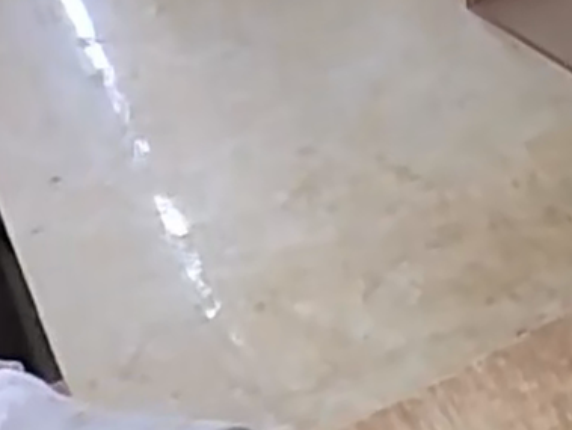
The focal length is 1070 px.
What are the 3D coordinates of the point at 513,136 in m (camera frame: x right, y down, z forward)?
(0.092, -0.032, 0.426)

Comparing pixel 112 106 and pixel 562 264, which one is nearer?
pixel 562 264

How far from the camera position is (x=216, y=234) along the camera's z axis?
1.372 ft

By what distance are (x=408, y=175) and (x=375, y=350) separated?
75 mm

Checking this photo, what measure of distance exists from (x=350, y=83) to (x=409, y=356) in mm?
126

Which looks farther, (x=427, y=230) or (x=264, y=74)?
(x=264, y=74)

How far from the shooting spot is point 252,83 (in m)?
0.457

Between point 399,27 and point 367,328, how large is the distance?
143mm

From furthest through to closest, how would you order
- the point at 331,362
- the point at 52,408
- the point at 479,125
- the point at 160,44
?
the point at 160,44
the point at 479,125
the point at 331,362
the point at 52,408

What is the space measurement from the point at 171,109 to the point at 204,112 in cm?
1.5

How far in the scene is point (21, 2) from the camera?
0.494 meters

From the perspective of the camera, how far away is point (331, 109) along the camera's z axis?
0.442m

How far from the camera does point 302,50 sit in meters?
0.467

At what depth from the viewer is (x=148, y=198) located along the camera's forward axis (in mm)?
432

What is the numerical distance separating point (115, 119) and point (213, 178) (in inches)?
2.18

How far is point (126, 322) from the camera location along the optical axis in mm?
403

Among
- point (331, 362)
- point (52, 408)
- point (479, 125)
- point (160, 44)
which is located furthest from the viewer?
point (160, 44)

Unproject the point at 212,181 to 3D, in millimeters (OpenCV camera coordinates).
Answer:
(-30, -13, 433)

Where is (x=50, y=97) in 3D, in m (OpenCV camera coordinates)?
(-0.101, -0.051, 0.469)

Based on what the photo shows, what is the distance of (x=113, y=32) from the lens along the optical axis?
480 millimetres

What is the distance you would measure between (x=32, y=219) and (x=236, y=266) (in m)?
0.084

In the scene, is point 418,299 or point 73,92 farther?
point 73,92

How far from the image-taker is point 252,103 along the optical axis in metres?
0.451
